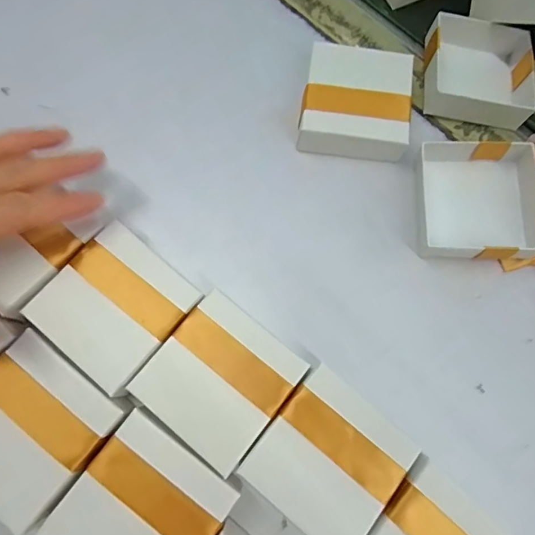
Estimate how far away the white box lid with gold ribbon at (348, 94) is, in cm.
30.3
